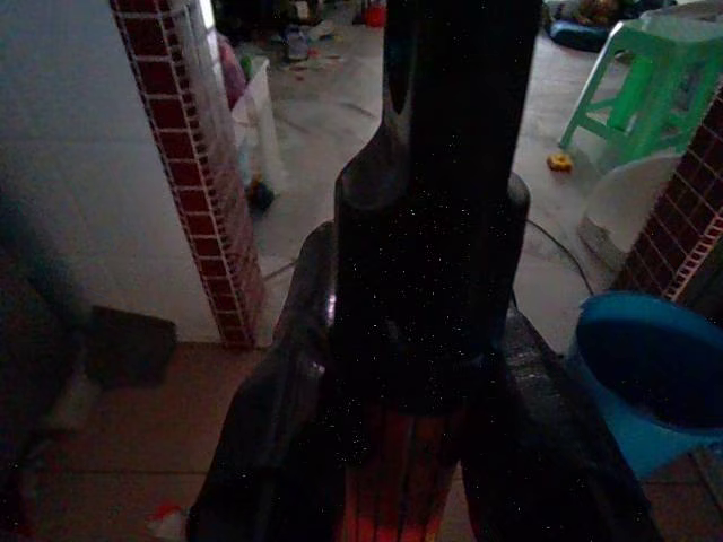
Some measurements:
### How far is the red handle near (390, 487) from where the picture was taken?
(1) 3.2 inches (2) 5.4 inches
1

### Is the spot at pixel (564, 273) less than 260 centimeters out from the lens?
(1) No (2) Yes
2

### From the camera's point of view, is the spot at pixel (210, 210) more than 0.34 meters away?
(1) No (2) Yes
2

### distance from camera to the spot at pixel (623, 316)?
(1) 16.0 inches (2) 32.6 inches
2

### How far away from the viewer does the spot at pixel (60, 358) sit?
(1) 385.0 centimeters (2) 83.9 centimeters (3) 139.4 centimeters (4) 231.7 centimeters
2

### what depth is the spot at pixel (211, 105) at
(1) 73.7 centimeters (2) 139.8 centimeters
1

